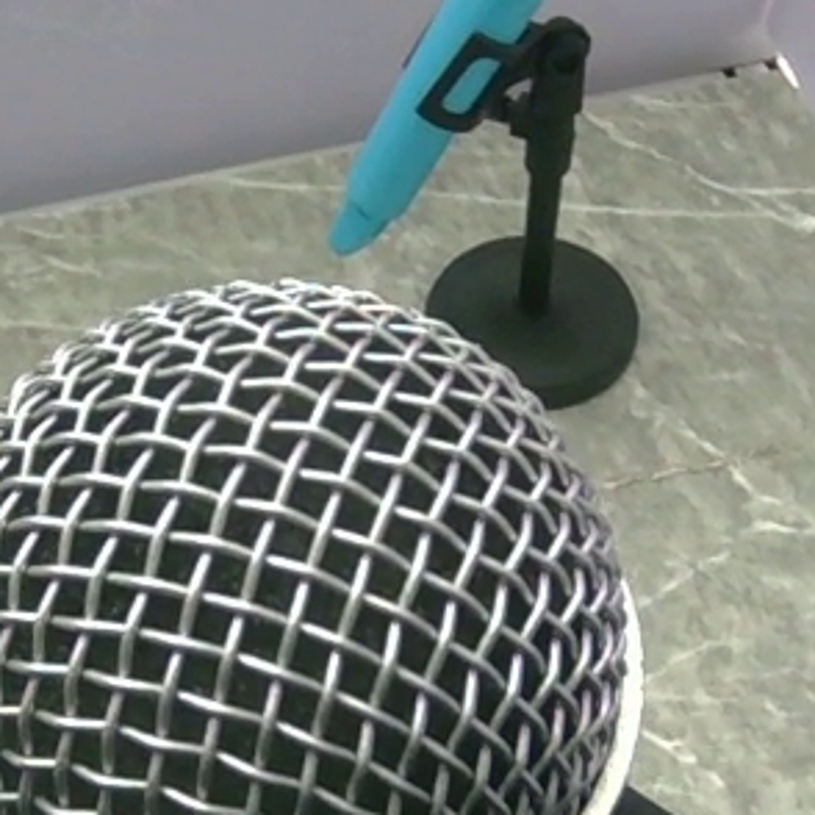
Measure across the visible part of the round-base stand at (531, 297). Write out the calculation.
Real size ≈ 11.2 cm
Edges: (470, 250), (625, 371)
Apparent size = √((625 − 470)² + (371 − 250)²) = 197 px
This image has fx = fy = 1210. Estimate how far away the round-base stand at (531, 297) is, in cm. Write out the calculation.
Distance from the camera = focal length × real size ÷ apparent size = 1210 × 11.2 ÷ 197 = 68.8 cm
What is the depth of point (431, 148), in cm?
52.5
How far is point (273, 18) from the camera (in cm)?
70.9
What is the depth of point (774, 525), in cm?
59.1
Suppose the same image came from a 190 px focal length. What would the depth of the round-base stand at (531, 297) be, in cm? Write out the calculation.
Distance from the camera = focal length × real size ÷ apparent size = 190 × 11.2 ÷ 197 = 10.8 cm
